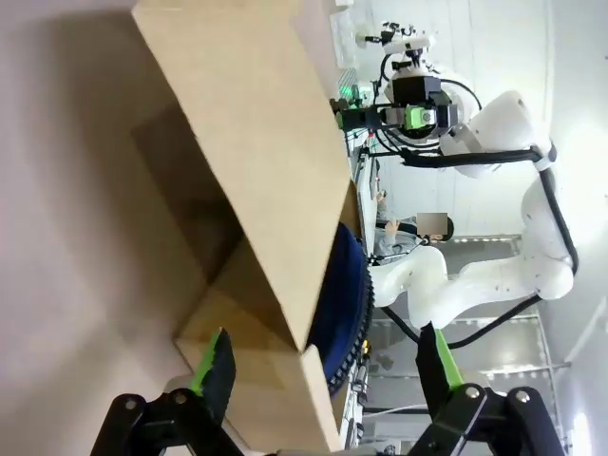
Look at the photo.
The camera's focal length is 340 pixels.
Compare the surface at (397, 70) with the surface at (183, 370): which one is closer to the camera? Answer in JSON.
Answer: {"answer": "surface at (183, 370)"}
Compare the surface at (536, 385) with the surface at (468, 244): which one is closer to the camera? Answer in JSON.
Answer: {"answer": "surface at (536, 385)"}
Compare the surface at (61, 389) with the surface at (525, 366): which one is closer to the camera? Answer in JSON.
Answer: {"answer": "surface at (61, 389)"}
the depth at the surface at (466, 16)? (in metres) Answer in JSON.
Answer: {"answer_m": 2.27}
